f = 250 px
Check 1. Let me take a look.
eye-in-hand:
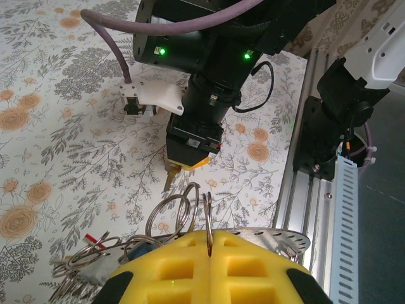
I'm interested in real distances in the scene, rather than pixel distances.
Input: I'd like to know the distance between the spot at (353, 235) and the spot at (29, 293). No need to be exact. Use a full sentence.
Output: The 3D distance between the spot at (353, 235) and the spot at (29, 293) comes to 0.43 m.
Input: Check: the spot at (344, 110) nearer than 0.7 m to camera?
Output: yes
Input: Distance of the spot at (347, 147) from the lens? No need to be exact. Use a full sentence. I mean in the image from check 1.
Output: The camera sees the spot at (347, 147) at a depth of 0.48 m.
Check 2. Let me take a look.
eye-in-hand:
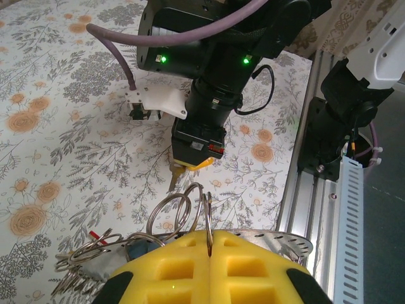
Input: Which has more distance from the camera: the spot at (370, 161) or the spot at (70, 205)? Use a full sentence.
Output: Looking at the spot at (70, 205) and the spot at (370, 161), the one further back is the spot at (370, 161).
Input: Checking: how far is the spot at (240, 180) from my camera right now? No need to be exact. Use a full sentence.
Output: From where the picture was taken, the spot at (240, 180) is about 0.40 m away.
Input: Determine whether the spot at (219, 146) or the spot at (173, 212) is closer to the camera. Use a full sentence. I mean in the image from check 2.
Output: Of the spot at (219, 146) and the spot at (173, 212), the shallower in depth is the spot at (219, 146).
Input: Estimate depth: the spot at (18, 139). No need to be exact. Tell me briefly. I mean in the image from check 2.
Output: The spot at (18, 139) sits 0.38 m from the camera.
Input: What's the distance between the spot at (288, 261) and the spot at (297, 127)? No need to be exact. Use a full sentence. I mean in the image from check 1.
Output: The distance of the spot at (288, 261) from the spot at (297, 127) is about 0.45 m.
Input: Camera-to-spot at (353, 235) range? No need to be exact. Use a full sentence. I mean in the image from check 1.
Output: The camera is separated from the spot at (353, 235) by 0.37 m.
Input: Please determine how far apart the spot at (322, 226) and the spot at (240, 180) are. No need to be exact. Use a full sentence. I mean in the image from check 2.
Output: Taking depth into account, the spot at (322, 226) and the spot at (240, 180) are 0.14 m apart.
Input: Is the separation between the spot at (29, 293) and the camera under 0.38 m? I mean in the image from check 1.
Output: yes
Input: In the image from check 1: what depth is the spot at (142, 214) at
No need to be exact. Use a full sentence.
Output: Along the camera's viewing axis, the spot at (142, 214) is 0.34 m out.
